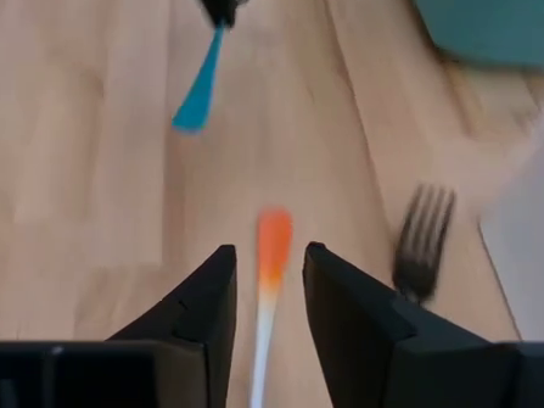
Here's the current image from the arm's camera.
Relative to the camera, the orange-tipped utensil sits at a depth of 233mm.
